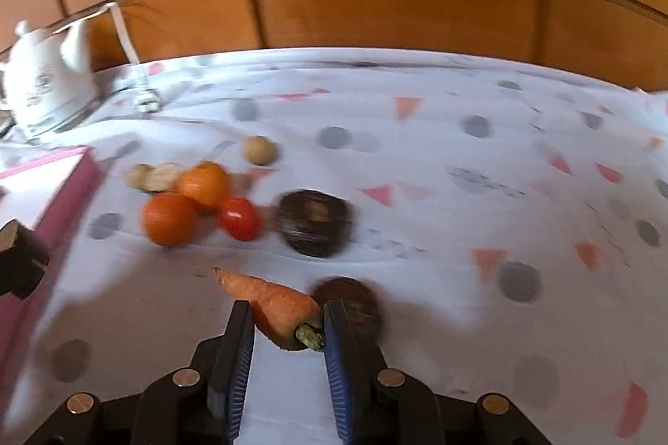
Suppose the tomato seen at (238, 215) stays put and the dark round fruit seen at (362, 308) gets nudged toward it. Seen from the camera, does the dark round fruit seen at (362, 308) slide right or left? Left
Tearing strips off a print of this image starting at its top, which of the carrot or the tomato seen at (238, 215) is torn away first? The tomato
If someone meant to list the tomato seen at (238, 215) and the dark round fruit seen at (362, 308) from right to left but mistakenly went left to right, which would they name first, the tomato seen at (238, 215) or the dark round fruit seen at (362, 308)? The tomato
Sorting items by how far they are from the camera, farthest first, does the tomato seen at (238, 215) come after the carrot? No
